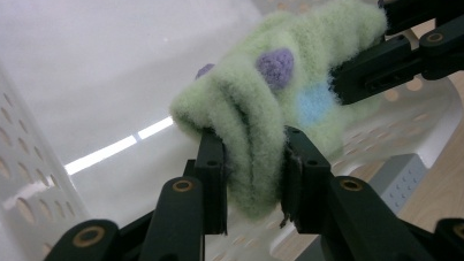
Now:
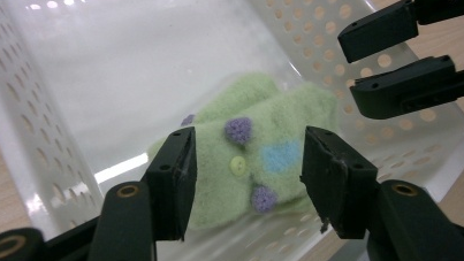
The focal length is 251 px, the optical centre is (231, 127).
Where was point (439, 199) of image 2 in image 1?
[430, 165]
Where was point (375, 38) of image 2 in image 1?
moved
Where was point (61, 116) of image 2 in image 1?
[13, 88]
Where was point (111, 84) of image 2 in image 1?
[73, 52]
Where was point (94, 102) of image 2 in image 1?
[54, 73]
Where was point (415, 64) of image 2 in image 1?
moved
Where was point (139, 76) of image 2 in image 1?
[107, 44]
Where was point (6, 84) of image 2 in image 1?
out of view
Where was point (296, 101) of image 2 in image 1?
moved
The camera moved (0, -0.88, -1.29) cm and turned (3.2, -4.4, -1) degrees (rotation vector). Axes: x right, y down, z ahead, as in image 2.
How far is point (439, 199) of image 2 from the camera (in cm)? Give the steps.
Match in image 1: (430, 165)
Lens distortion: small
Without the rotation = (430, 165) rotated by (-3.2, 4.4, 1) degrees = (465, 187)
Parallax in x = 465 - 439 = 26 px
Pixels from centre = 465 - 231 = 234 px
Depth = (focal length · move right - pixels from centre · move ahead) / parallax = (251 · 0 - 234 · (-1.29)) / 26 = (0 - (-301.86)) / 26 = 301.86 / 26 = 11.6 cm
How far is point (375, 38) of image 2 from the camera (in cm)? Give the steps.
Match in image 1: it moved, so can't triangulate
Depth ≈ 15.1 cm
